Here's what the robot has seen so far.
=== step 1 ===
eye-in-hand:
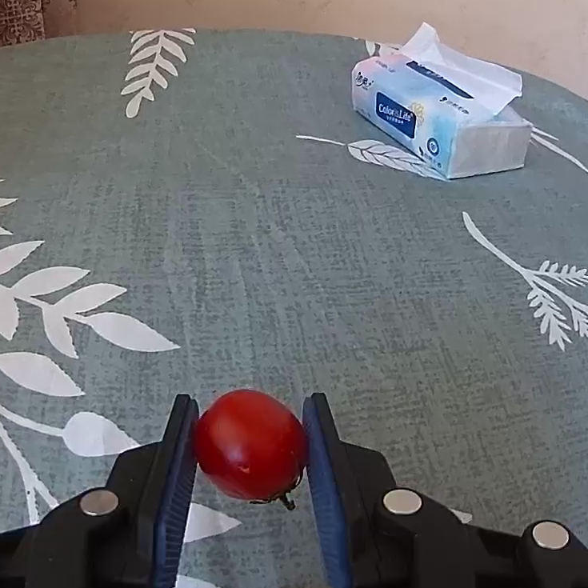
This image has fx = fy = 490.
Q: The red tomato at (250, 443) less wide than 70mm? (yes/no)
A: Yes.
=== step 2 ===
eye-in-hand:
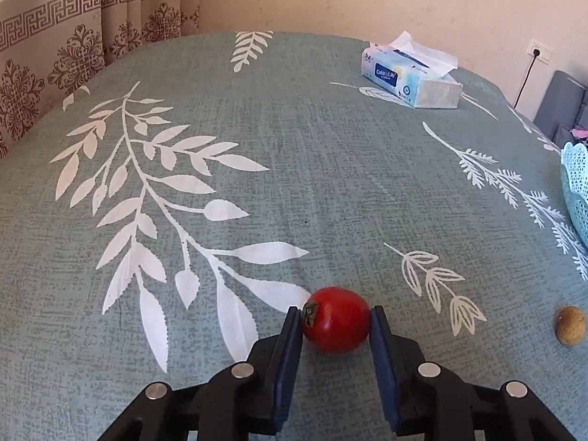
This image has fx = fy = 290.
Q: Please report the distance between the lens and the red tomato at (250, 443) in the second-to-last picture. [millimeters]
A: 107mm.
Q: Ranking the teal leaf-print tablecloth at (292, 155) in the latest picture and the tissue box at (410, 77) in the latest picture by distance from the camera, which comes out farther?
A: The tissue box.
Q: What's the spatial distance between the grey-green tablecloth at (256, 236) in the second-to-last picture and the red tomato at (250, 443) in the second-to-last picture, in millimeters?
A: 164mm.
